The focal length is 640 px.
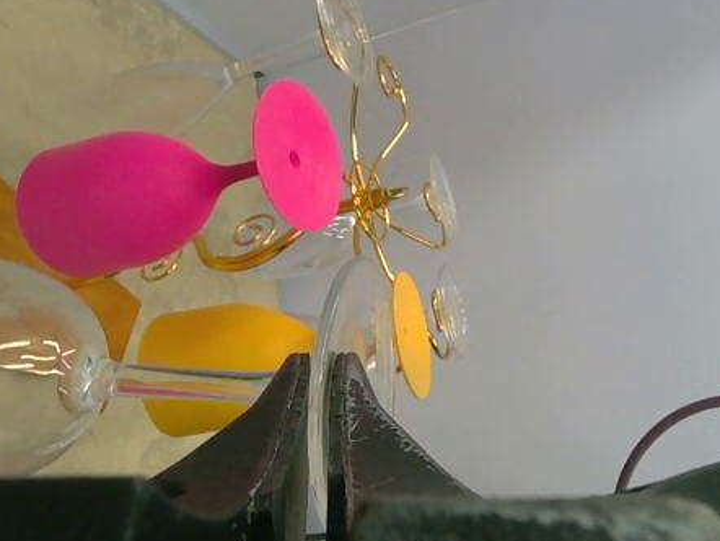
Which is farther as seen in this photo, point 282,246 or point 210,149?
point 210,149

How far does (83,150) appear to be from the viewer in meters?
0.337

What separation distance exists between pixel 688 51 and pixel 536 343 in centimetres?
43.1

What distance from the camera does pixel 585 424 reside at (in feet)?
2.688

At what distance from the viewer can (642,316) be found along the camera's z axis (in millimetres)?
810

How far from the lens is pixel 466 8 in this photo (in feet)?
3.093

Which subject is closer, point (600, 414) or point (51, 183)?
point (51, 183)

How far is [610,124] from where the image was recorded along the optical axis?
84.4cm

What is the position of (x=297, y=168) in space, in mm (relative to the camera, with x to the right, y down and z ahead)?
(-30, -50, 308)

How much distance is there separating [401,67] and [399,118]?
8.3 cm

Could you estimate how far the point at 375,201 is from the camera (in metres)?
0.415

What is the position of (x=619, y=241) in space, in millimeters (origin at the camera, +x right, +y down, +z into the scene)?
(340, -37, 826)

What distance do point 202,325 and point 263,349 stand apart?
1.60 inches

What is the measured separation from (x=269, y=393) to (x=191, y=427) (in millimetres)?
290

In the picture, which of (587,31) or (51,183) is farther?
(587,31)

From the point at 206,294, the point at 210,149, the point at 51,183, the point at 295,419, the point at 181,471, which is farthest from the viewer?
the point at 210,149

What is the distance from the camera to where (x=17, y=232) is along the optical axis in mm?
512

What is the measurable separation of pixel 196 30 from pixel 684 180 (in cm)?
68.7

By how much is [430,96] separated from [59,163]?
2.287 ft

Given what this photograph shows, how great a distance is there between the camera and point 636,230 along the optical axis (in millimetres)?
820

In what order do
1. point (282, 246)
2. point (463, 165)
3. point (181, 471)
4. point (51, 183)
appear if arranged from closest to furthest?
1. point (181, 471)
2. point (51, 183)
3. point (282, 246)
4. point (463, 165)

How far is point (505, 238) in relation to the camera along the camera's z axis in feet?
2.877

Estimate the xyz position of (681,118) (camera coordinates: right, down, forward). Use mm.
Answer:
(417, -198, 813)
